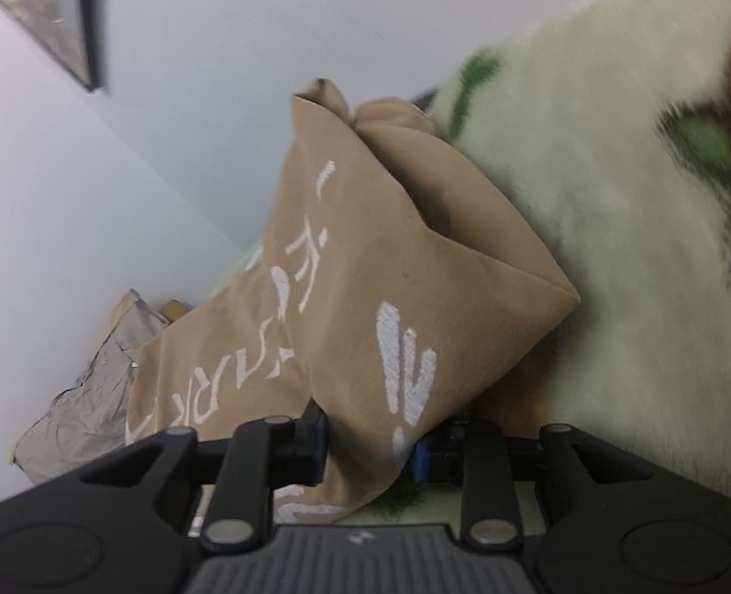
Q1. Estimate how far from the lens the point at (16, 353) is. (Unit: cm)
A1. About 108.3 cm from the camera.

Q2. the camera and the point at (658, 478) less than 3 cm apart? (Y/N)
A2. N

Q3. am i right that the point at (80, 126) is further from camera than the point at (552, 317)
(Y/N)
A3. Y

